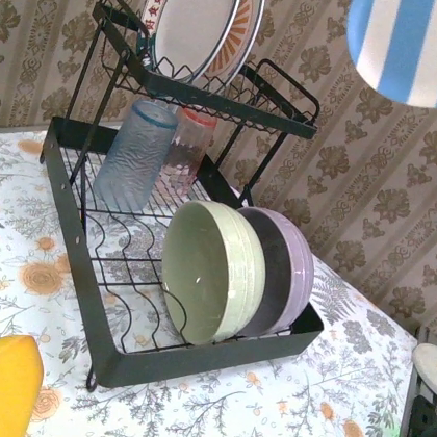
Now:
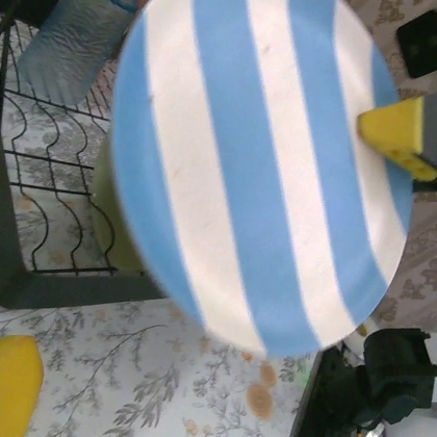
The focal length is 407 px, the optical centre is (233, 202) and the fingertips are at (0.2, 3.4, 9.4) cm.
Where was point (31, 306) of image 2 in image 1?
[125, 384]
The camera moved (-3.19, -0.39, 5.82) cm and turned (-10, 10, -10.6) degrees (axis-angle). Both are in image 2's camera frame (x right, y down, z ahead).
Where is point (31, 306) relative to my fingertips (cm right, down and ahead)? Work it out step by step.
In image 1: (125, 384)
Lens distortion: small
Without the rotation = (125, 384) rotated by (10, -10, 10.6) degrees = (27, 285)
Shift in y = 285 − 306 = -21 px
Pixels from centre = 285 − 202 = 83 px
Depth = (focal length × move down − pixels from centre × move ahead) ÷ shift = (407 × (-0.39) − 83 × 5.82) ÷ (-21) = (-158.73 − 483.06) ÷ (-21) = -641.79 ÷ (-21) = 30.6 cm
Right of the camera = (x − centre x) × depth ÷ focal length = (31 − 233) × 30.6 ÷ 407 = -15.2 cm
Down from the camera = (y − centre y) × depth ÷ focal length = (306 − 202) × 30.6 ÷ 407 = 7.8 cm
Offset = (right, down, depth) − fingertips = (-15.2, 7.8, 30.6) − (0.2, 3.4, 9.4) = (-15.4, 4.4, 21.2) cm
Between the fingers? no
